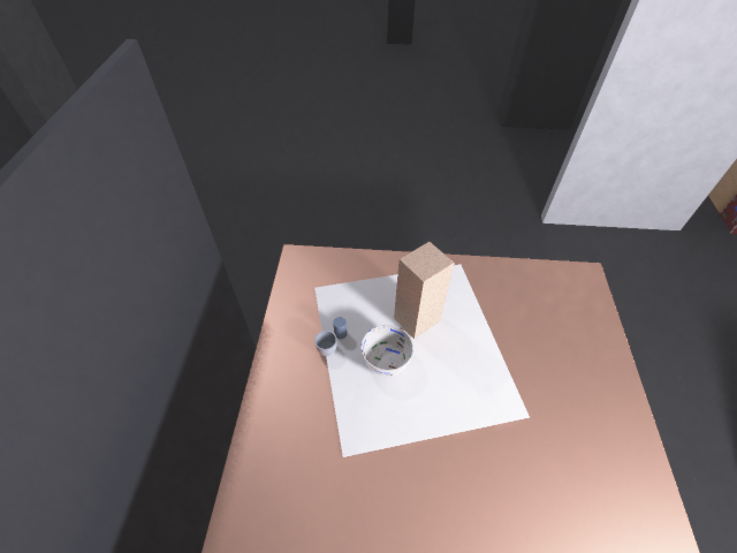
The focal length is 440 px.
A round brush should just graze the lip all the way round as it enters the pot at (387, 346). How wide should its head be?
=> About 110 millimetres
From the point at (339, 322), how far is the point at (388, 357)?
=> About 140 millimetres
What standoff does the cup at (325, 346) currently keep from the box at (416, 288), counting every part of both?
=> About 156 millimetres
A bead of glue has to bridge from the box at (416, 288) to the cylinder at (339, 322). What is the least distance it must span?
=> About 121 millimetres
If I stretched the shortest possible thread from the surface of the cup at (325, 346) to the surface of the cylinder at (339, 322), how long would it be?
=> About 11 millimetres
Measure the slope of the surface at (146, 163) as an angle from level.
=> About 90 degrees
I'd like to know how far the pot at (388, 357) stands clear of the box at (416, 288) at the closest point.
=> About 29 millimetres
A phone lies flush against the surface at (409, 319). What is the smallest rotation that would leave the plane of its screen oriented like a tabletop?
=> About 90 degrees
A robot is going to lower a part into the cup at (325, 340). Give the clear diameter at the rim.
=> About 45 millimetres
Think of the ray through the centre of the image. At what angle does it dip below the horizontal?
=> About 51 degrees
